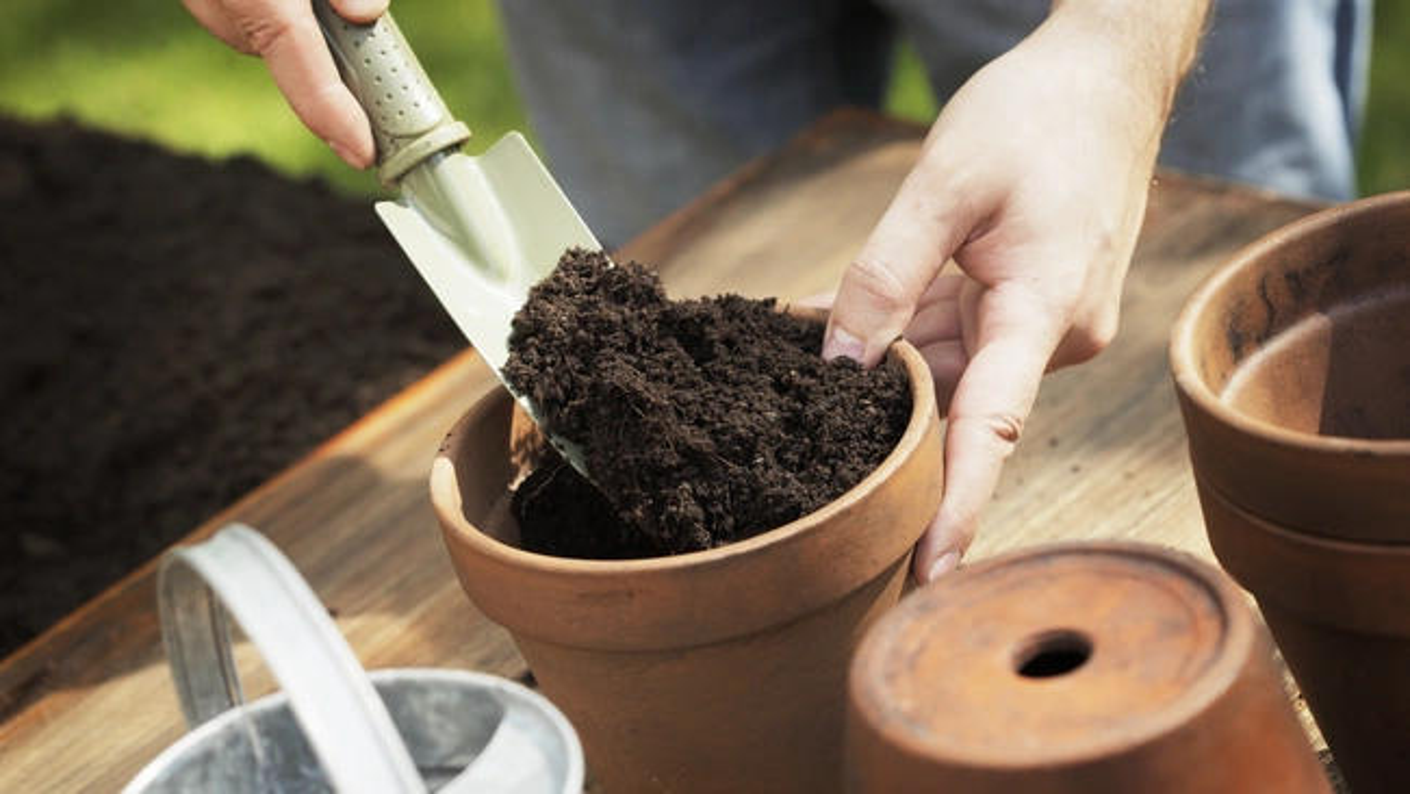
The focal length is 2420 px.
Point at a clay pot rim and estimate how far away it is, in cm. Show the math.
Location: (693, 558)
Endpoints: (463, 541), (914, 454)
Apparent size = √((914 - 463)² + (541 - 454)²) = 459 px
Real size ≈ 12.8 cm
Depth = focal length · real size / apparent size = 2420 · 12.8 / 459 = 67.5 cm
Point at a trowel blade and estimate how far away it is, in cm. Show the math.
Location: (486, 241)
Endpoints: (460, 155), (582, 471)
Apparent size = √((582 - 460)² + (471 - 155)²) = 339 px
Real size ≈ 11.1 cm
Depth = focal length · real size / apparent size = 2420 · 11.1 / 339 = 79.2 cm
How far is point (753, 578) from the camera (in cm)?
64.2
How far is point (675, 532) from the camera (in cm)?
68.1
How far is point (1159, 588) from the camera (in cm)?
54.7
